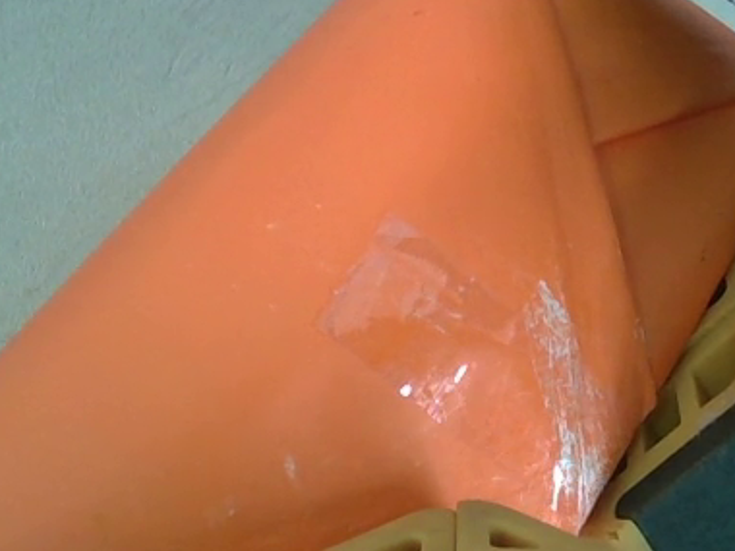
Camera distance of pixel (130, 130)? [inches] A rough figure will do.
I'd estimate 10 inches.
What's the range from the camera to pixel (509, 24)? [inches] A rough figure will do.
4 inches, roughly.
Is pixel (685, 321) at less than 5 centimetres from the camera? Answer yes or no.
No
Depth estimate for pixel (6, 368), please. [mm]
The depth is 89 millimetres.
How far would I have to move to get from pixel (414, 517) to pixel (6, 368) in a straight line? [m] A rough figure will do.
It's about 0.05 metres.
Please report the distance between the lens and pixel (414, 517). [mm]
87 millimetres.
